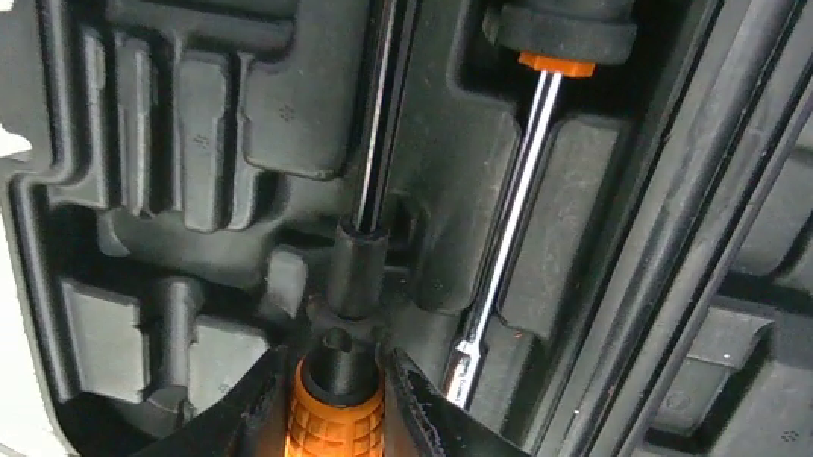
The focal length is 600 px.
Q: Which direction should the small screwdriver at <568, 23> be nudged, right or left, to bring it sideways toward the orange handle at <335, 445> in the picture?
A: left
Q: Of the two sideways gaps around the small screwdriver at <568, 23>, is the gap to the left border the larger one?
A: yes
